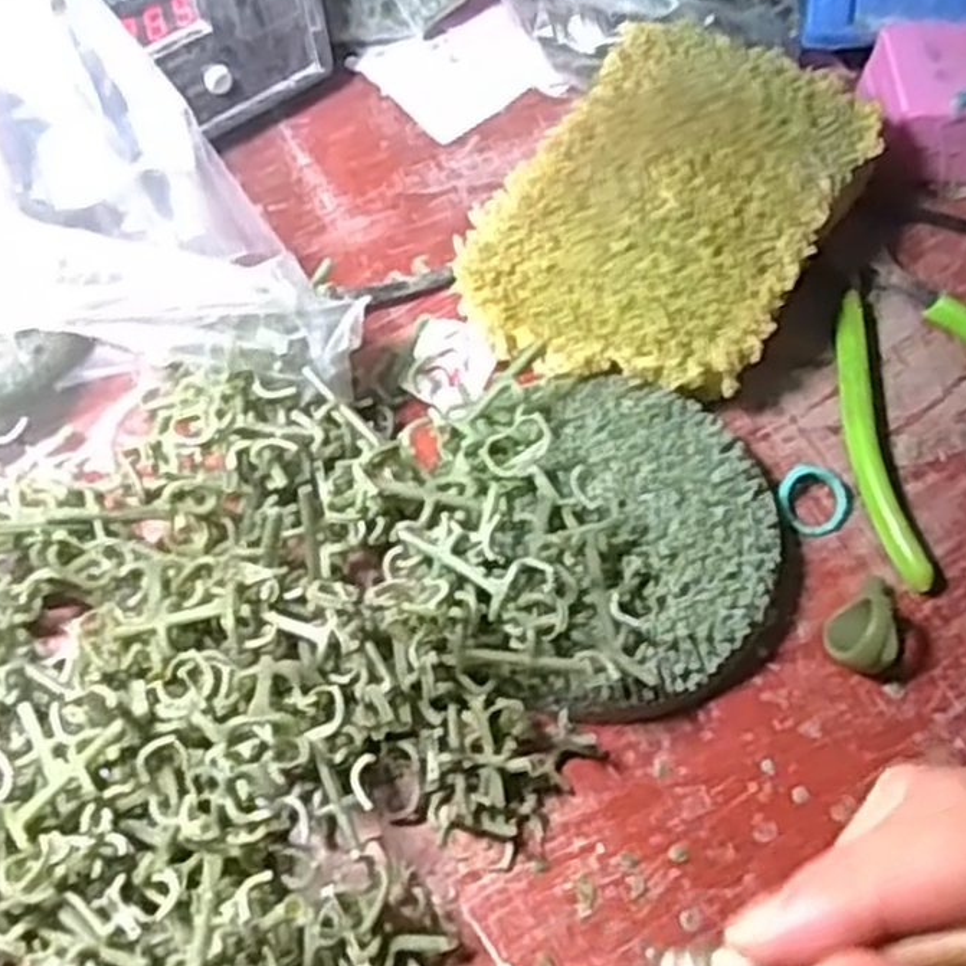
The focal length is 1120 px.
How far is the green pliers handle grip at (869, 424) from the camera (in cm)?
36.4
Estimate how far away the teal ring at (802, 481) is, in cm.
35.4
